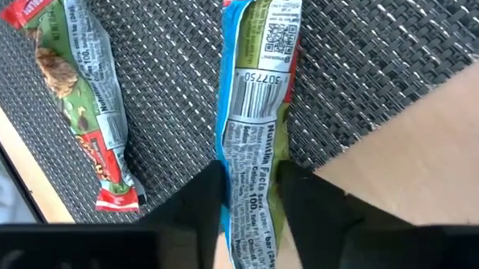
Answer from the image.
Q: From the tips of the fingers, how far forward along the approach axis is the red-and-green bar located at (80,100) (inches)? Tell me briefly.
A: Approx. 1.5 in.
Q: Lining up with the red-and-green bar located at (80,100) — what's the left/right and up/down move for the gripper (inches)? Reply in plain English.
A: 3.5 in to the left and 0.8 in up to line up with the red-and-green bar located at (80,100).
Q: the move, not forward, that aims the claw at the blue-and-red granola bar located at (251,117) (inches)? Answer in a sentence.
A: The move is 0.1 in to the left and 1.0 in up.
